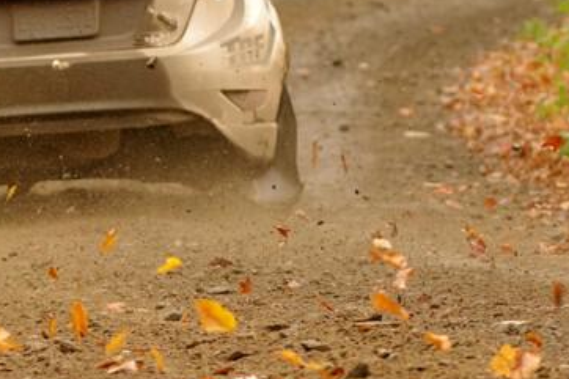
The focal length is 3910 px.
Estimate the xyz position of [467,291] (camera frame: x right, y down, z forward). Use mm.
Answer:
(736, 411, 15753)

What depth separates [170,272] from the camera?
16.9 m

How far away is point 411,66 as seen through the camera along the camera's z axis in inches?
1415

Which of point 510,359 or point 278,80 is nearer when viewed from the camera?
point 510,359

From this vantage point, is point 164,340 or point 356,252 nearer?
point 164,340

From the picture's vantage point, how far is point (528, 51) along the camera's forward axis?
36643 mm

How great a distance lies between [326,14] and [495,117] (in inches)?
522

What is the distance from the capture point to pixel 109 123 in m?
18.9

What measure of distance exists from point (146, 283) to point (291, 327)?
2082mm

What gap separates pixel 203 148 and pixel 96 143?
2.42ft

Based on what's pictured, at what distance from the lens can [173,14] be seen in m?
18.9

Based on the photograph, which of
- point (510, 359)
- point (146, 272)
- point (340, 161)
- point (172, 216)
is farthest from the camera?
point (340, 161)

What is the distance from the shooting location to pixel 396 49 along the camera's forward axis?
38071 mm

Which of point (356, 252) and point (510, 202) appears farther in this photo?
point (510, 202)

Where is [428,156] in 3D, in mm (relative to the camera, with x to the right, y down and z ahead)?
(985, -226, 26850)

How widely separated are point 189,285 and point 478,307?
174 cm

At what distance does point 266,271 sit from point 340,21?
82.6 feet

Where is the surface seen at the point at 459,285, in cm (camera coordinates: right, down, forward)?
(72, 39, 1603)

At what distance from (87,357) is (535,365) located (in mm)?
2243

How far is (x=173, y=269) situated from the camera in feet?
55.6

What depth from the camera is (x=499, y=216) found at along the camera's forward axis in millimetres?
21711

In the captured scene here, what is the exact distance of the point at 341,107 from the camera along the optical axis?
3132cm

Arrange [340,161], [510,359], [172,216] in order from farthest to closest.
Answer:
[340,161], [172,216], [510,359]
